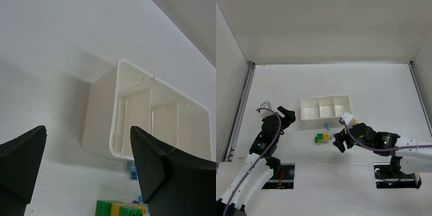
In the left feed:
When you look at this photo, can you tell me which of the two, point (122, 129) or point (84, 156), is positioned farther away from the camera that took it?
Answer:
Point (122, 129).
hey which is further back, point (132, 46) or the white three-compartment plastic tray at pixel (98, 117)
Answer:
Point (132, 46).
depth of point (137, 67)
Measure in inches.
Answer:
10.9 inches.
Determine whether point (87, 169) is positioned farther from the camera than point (168, 184). (Y/N)
Answer:
Y.
Point (162, 201) is how far from the camera? Measure in inches.
Answer:
3.3 inches.
Estimate, in the real 3D scene, the distance from the white three-compartment plastic tray at pixel (98, 117) to point (84, 156). Measure in inches.
Answer:
3.1 inches.
Can you measure point (132, 46) to point (168, 184)? Measure in inches.
Answer:
15.5 inches.
